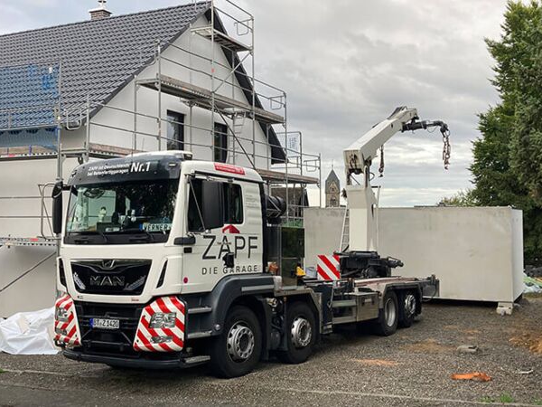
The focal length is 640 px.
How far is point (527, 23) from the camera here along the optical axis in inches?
475

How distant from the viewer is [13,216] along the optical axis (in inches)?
539

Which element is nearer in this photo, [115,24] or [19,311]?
[19,311]

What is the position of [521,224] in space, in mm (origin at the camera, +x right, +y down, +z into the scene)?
(7446, 631, 19104)

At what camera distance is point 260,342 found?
30.5ft

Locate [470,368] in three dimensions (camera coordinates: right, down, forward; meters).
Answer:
(2.93, 2.43, 9.47)

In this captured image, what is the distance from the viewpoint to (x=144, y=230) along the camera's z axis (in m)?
8.25

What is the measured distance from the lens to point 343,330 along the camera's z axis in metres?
13.6

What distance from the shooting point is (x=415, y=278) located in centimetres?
1604

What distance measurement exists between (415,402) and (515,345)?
200 inches

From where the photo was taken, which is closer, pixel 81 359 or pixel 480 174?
pixel 81 359

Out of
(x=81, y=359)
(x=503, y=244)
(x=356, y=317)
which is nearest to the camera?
(x=81, y=359)

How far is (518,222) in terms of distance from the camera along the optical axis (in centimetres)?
1818

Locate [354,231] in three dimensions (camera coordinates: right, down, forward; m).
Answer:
(1.83, 0.60, 14.13)

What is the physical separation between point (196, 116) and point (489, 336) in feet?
31.1

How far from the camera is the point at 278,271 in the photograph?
9.91m

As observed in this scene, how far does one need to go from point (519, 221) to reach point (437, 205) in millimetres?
2427

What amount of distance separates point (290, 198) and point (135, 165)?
16.8 m

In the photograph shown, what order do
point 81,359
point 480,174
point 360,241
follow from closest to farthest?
1. point 81,359
2. point 360,241
3. point 480,174

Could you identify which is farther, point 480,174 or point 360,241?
point 480,174

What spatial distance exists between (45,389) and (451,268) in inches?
470

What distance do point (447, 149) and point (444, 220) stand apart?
9.32 feet

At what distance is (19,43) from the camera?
1957 centimetres
